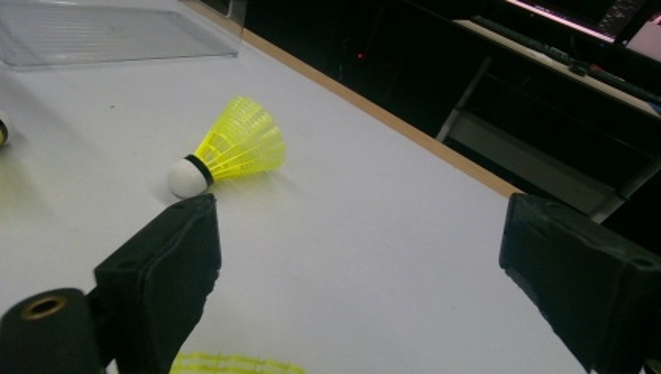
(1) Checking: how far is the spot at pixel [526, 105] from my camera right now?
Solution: 1519 millimetres
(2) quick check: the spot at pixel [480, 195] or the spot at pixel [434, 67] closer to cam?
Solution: the spot at pixel [480, 195]
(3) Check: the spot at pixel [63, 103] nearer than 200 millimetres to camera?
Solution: no
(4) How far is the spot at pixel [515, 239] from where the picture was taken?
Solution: 88 millimetres
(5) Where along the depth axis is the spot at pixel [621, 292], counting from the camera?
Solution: 60 millimetres
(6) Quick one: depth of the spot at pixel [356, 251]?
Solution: 254 millimetres
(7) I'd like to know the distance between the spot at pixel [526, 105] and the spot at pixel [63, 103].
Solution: 1689 millimetres
